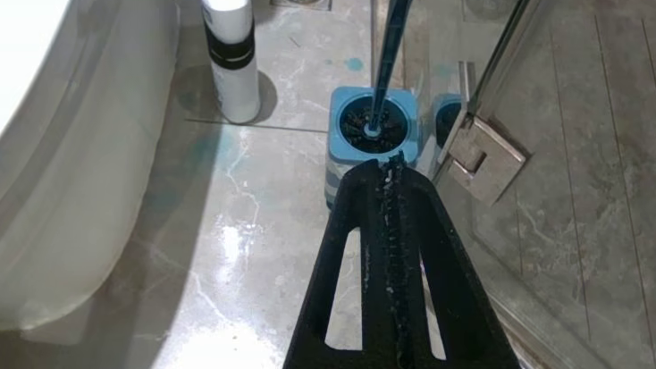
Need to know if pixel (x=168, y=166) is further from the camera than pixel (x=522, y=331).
Yes
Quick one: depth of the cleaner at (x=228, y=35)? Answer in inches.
27 in
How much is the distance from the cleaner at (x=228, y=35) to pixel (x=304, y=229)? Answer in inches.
11 in
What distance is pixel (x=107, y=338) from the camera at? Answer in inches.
28 in
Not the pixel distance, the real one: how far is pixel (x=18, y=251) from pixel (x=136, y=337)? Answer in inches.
10 in
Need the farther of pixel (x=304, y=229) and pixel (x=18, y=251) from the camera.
Pixel (x=304, y=229)
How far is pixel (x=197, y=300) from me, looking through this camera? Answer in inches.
29 in
